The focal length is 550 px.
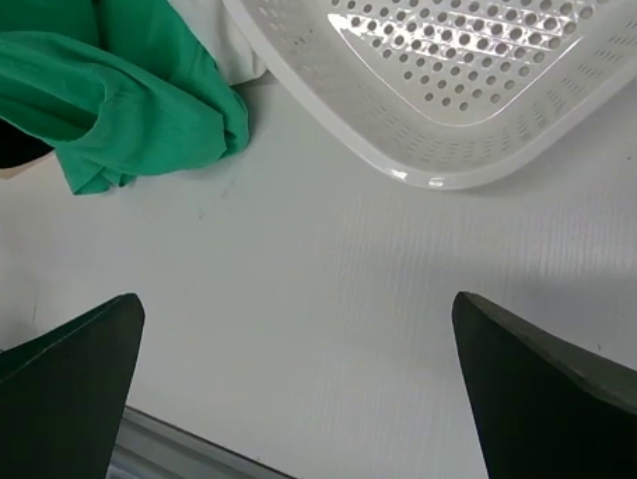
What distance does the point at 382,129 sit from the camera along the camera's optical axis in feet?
1.142

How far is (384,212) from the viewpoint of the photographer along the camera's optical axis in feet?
1.354

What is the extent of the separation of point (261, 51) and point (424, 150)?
11.9 centimetres

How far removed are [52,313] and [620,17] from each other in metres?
0.616

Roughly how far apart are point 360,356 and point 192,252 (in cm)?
19.5

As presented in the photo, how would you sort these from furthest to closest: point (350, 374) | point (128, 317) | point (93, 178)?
point (93, 178)
point (350, 374)
point (128, 317)

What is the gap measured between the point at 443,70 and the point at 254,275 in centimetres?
22.6

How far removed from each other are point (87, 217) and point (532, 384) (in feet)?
1.916

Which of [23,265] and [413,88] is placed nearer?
[413,88]

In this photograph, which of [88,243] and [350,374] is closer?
[350,374]

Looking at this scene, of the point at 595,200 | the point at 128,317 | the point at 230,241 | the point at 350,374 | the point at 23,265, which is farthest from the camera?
the point at 23,265

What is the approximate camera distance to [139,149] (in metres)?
0.415

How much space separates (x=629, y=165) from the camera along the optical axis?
0.331 meters

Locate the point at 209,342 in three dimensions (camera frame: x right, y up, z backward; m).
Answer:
(-0.100, -0.094, -0.497)

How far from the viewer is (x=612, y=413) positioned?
0.075 meters

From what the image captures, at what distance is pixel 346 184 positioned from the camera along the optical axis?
43.0 cm

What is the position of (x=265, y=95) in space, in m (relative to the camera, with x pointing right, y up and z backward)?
(-0.047, 0.125, -0.474)

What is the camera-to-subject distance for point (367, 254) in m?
0.418

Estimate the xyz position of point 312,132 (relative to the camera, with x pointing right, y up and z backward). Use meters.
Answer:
(-0.005, 0.088, -0.448)

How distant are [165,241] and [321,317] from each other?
7.48 inches

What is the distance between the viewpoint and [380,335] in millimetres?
409

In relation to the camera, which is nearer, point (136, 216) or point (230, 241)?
point (230, 241)

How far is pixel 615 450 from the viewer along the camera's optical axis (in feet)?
0.245
